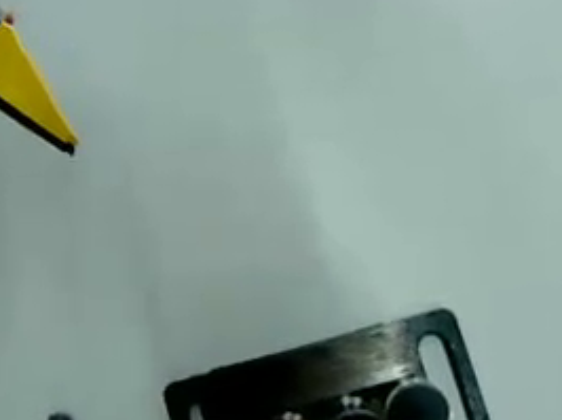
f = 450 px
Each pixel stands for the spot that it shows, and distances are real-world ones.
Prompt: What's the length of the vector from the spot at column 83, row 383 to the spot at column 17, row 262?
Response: 8.3 cm.

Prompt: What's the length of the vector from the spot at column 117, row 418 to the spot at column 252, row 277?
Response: 10.0 cm.

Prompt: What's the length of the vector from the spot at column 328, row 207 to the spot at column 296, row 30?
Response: 11.8 cm.

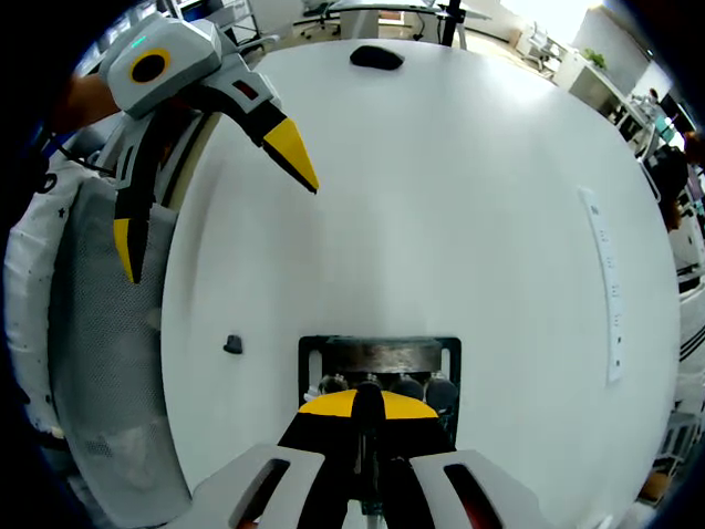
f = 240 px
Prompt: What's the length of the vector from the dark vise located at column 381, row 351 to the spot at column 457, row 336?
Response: 8.3 cm.

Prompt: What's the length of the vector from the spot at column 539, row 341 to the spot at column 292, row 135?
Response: 27.5 cm.

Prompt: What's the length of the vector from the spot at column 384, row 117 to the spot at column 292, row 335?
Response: 27.8 cm.

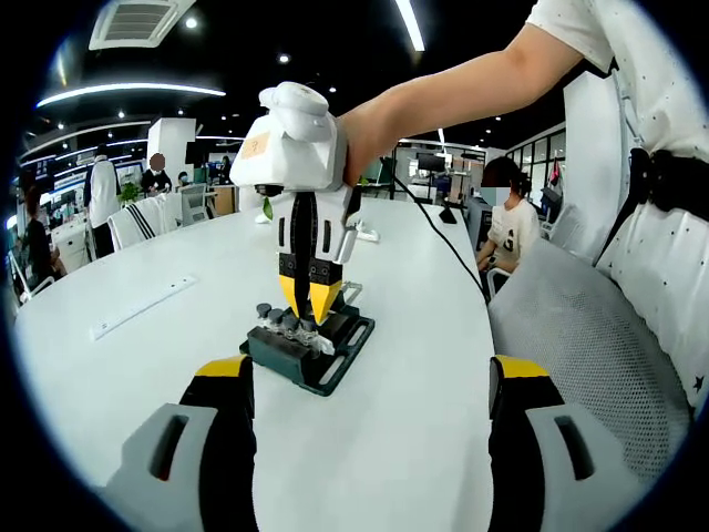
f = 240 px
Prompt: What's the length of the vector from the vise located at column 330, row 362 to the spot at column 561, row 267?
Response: 34.8 cm.

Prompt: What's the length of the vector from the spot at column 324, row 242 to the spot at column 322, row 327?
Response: 13.8 cm.

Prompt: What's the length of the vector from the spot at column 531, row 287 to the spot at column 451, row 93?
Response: 30.4 cm.

